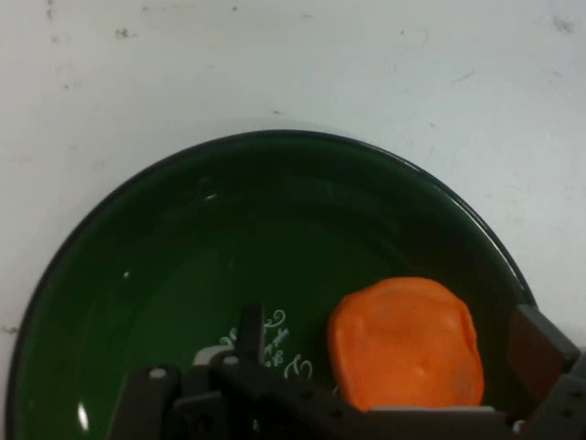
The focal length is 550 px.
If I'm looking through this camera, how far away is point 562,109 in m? About 0.285 metres.
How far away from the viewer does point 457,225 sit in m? About 0.251 metres.
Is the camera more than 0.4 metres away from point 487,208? No.
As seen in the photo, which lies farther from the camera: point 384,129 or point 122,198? Point 384,129.
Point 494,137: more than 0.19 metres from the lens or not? Yes.
